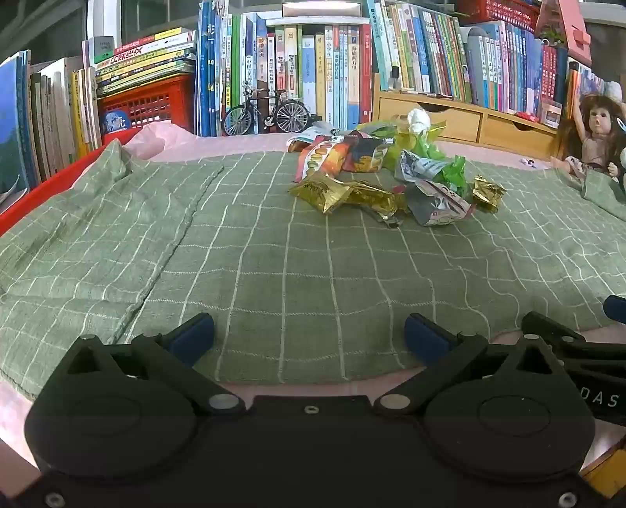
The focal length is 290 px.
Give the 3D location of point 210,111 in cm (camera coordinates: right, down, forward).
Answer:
(-19.9, -26.9, 51.2)

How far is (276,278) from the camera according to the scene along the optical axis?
0.183m

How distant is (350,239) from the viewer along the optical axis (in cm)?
21.8

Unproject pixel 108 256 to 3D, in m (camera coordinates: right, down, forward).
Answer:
(-0.164, 0.008, 0.197)

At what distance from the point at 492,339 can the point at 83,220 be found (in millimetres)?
356

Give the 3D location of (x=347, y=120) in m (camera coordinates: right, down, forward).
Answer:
(0.075, -0.262, 0.567)

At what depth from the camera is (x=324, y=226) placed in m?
0.234

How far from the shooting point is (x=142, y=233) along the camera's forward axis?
0.738 ft

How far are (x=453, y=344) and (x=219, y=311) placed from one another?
123 millimetres

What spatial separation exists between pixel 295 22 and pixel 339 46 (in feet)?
0.325

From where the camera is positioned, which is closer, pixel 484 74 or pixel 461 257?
pixel 461 257

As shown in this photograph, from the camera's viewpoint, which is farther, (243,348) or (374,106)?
(374,106)

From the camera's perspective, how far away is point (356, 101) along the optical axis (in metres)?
0.542

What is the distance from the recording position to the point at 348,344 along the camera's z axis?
142 millimetres

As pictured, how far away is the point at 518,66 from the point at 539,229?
517 mm

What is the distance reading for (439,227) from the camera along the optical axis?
23.7 cm

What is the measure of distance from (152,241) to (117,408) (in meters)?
0.195

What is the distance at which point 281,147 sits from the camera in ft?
1.440

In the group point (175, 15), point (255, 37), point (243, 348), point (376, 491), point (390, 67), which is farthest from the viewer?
point (175, 15)

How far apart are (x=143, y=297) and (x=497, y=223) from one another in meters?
0.305

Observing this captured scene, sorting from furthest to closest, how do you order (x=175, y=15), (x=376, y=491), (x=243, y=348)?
(x=175, y=15) > (x=243, y=348) > (x=376, y=491)

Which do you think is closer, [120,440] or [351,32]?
[120,440]

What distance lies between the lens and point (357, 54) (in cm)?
48.5
